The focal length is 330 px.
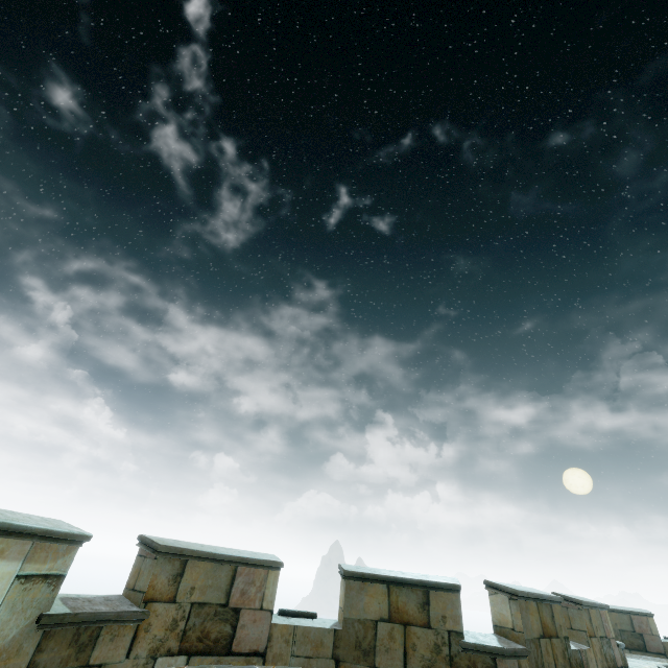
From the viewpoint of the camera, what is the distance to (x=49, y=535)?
381 cm

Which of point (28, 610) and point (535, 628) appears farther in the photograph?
point (535, 628)

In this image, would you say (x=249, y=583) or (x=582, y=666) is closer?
(x=249, y=583)

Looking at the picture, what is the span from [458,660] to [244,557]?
4.09 meters

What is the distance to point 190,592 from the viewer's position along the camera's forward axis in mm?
5355

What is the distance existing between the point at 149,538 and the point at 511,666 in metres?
6.44

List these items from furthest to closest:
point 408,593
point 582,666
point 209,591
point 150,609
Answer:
point 582,666 > point 408,593 > point 209,591 > point 150,609

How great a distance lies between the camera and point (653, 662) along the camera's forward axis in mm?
12062

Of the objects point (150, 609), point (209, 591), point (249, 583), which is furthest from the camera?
point (249, 583)

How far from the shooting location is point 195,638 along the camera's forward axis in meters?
5.22

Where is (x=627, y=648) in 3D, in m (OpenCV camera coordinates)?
(12.16, 13.02, 13.82)

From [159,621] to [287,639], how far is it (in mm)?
2279

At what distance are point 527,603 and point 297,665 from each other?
454 cm

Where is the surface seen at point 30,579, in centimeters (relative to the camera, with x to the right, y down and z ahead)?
(-333, 270, 367)

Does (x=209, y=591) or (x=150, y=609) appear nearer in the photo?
(x=150, y=609)

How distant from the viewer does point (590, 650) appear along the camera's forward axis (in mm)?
7781

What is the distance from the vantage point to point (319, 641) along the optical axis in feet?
19.5

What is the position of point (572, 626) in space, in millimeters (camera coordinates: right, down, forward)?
(5913, 7259, 8281)

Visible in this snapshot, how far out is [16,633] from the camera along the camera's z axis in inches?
139

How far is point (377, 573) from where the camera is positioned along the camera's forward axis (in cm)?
662

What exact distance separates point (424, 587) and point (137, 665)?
15.8 feet

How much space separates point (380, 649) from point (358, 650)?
1.29 feet

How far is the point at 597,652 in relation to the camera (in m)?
8.02
